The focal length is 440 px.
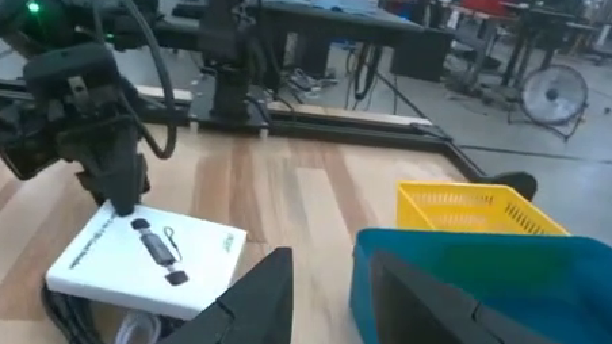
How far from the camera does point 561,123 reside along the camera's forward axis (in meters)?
4.12

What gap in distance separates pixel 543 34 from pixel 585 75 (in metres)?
0.57

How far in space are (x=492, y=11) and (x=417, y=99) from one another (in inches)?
46.09

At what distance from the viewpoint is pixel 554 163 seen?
136.99 inches

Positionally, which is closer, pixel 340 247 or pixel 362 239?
pixel 362 239

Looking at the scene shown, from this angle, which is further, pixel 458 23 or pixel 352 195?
pixel 458 23

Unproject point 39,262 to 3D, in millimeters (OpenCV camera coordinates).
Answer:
(-226, 76, 362)

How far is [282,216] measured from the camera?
1.631 ft

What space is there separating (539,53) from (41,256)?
198.21 inches

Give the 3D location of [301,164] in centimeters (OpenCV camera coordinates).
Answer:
(-0.7, -1.0, 63.0)

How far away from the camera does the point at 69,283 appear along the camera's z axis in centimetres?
27.4

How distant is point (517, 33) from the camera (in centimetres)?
450.8

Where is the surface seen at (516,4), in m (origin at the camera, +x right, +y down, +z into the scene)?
(2.058, -1.634, 4.431)

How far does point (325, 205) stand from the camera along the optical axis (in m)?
0.54

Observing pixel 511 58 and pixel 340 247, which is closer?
pixel 340 247

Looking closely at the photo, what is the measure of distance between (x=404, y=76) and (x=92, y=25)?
4874 mm

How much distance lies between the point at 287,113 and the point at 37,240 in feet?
1.52

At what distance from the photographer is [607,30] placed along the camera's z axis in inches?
169.26

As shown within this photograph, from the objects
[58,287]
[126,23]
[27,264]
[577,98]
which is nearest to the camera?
[58,287]

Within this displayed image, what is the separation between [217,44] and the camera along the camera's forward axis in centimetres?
61.8

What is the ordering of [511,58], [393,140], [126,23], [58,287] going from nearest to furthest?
1. [58,287]
2. [126,23]
3. [393,140]
4. [511,58]

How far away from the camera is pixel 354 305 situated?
0.37 m

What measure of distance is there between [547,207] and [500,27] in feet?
8.19
